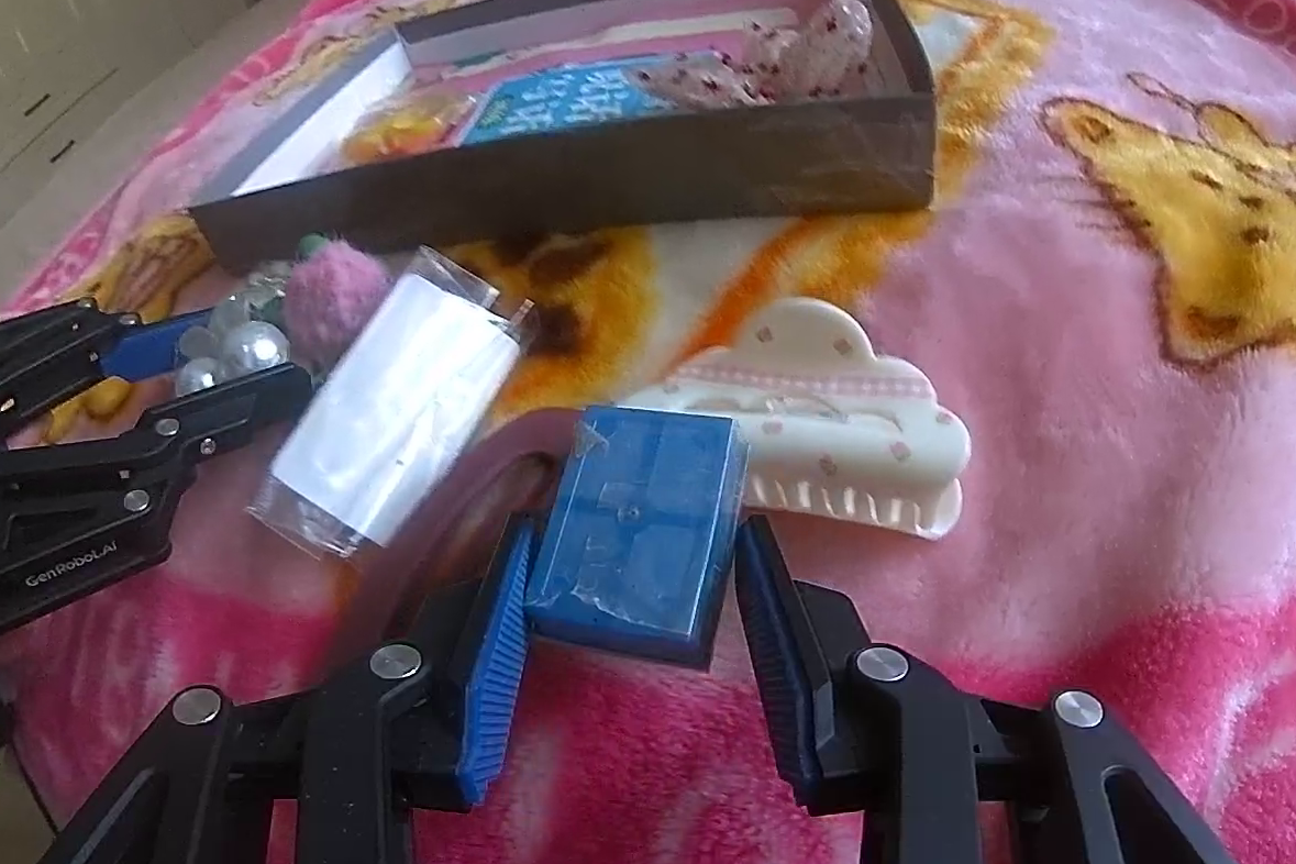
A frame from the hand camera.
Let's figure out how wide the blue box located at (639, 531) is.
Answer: 3.1 cm
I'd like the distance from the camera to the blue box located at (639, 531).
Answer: 10.6 cm
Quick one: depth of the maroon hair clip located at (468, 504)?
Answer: 14.8 cm
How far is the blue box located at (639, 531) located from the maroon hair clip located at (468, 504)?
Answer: 5.7 cm
